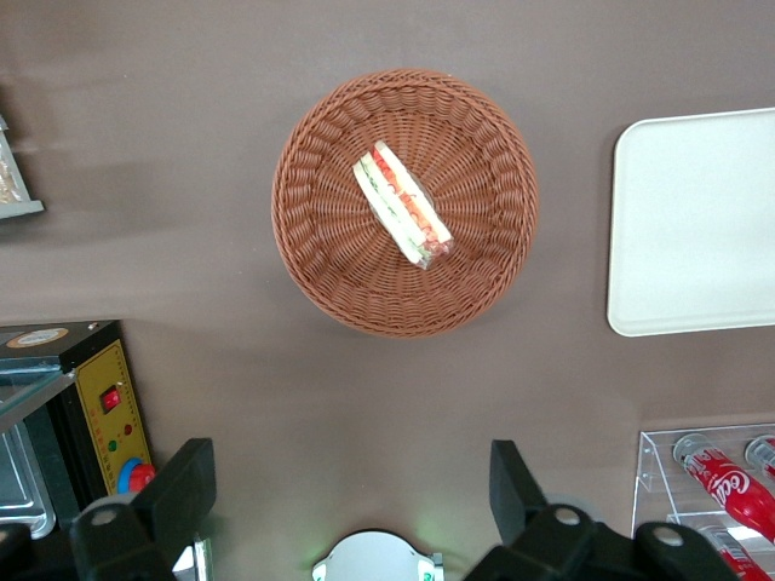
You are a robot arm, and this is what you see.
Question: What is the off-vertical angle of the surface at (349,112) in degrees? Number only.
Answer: 28

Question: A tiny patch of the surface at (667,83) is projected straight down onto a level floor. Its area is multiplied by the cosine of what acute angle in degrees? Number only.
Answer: 0

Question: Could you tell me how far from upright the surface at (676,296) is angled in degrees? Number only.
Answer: 89

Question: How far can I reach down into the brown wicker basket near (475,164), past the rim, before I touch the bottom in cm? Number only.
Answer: 4.7

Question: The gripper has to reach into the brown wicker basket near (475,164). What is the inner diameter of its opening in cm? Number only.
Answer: 27.5

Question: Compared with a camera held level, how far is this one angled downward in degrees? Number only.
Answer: 74

